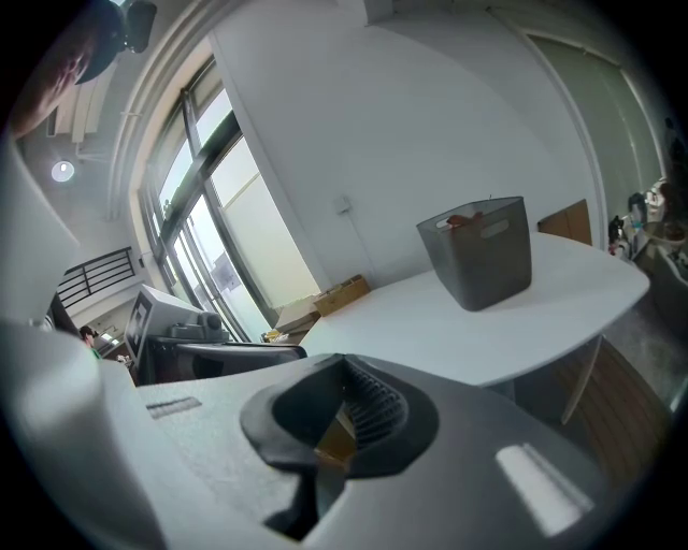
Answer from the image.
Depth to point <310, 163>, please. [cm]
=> Looking through the camera, point <310, 163> is about 81.7 centimeters away.
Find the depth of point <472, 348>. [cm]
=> In this image, the depth of point <472, 348> is roughly 27.8 centimeters.
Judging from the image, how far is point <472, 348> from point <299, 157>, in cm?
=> The distance of point <472, 348> from point <299, 157> is about 114.6 centimeters.
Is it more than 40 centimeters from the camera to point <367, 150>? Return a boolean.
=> true
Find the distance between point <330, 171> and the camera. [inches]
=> Point <330, 171> sits 31.8 inches from the camera.
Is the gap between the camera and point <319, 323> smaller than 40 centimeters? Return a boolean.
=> false
